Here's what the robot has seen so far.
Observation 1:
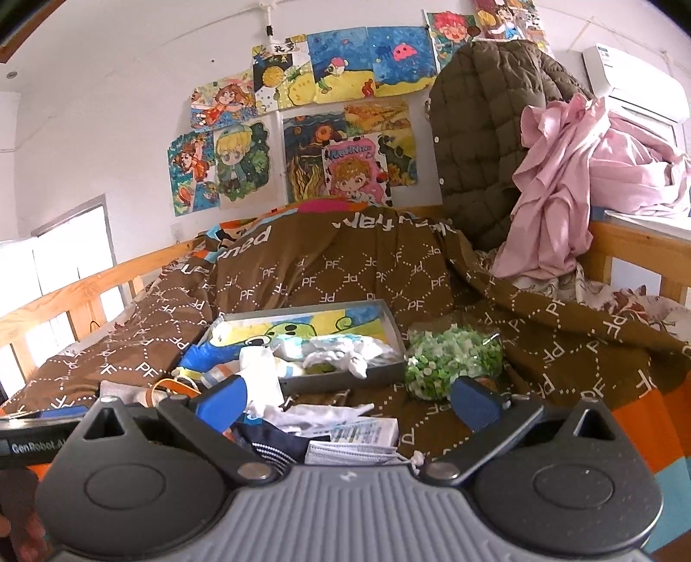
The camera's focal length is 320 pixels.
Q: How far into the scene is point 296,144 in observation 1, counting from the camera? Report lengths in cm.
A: 118.7 centimeters.
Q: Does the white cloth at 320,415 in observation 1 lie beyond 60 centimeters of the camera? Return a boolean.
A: False
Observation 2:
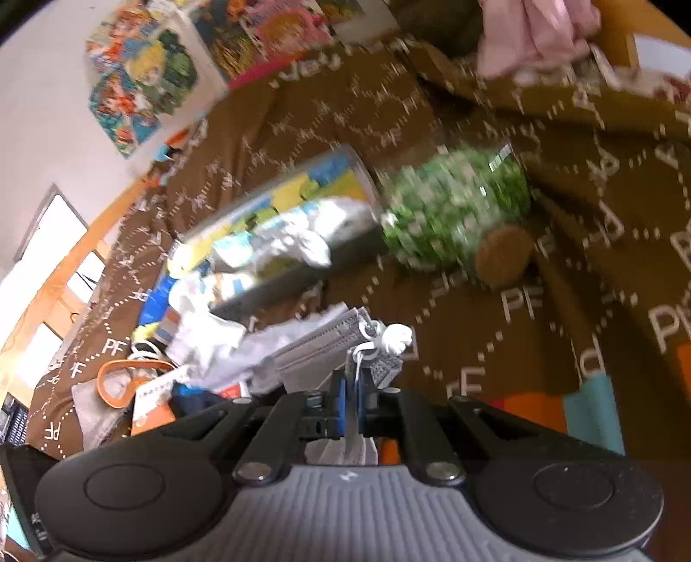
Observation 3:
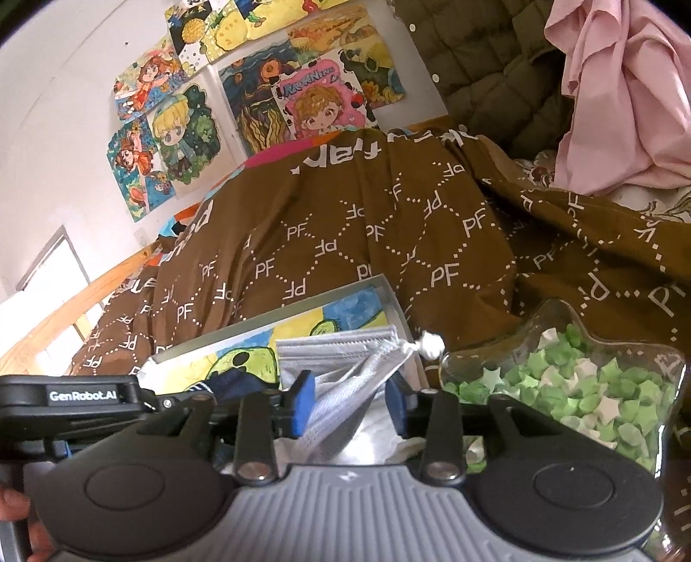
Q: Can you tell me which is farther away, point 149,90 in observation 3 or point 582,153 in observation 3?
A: Point 149,90 in observation 3.
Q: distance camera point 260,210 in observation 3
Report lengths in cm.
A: 50.2 centimeters.
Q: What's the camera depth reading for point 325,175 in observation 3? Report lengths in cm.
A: 50.5 centimeters.
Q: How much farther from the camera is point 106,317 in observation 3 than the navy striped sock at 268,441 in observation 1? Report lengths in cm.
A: 24.9 centimeters.
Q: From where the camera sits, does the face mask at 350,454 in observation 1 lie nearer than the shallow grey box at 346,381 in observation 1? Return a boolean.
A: True
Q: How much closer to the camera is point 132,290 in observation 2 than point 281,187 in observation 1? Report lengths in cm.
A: 79.3 centimeters.
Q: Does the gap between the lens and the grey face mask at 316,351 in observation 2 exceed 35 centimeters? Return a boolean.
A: False
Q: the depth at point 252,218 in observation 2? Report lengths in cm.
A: 49.5 centimeters.
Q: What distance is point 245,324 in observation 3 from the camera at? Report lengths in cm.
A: 38.5 centimeters.
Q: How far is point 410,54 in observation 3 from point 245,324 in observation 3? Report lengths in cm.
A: 90.9 centimeters.
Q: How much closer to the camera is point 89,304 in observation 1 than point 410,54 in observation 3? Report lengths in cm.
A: 15.5 centimeters.
